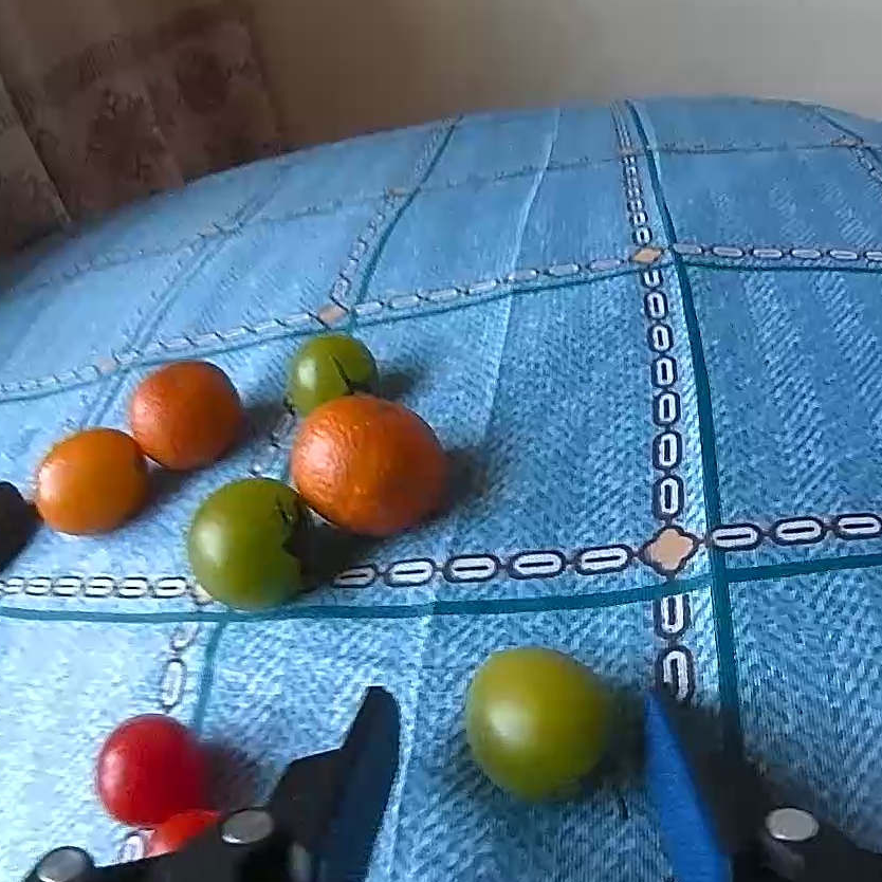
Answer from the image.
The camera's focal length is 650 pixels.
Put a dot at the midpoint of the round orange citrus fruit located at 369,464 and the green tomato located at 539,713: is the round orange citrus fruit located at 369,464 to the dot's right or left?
Left.

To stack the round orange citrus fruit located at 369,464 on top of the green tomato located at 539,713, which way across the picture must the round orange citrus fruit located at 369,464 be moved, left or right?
Right.

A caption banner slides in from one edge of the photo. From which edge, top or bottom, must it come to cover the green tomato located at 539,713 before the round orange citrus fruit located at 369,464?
Bottom.

